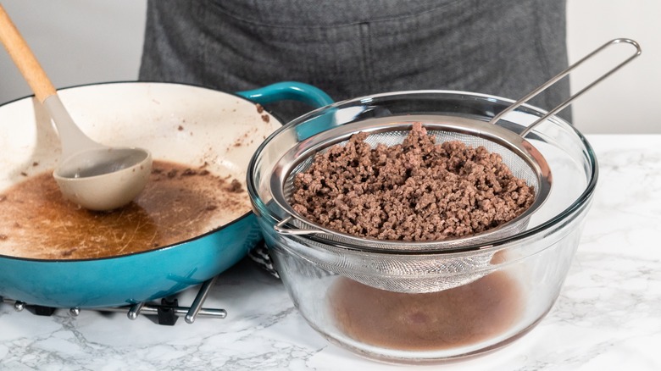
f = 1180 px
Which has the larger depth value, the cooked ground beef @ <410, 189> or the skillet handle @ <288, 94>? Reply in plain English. The skillet handle, by depth.
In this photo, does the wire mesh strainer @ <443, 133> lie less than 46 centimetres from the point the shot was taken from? No
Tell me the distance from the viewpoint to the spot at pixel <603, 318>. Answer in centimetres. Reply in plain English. It's about 88 centimetres away.
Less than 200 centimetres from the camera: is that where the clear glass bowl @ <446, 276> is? Yes
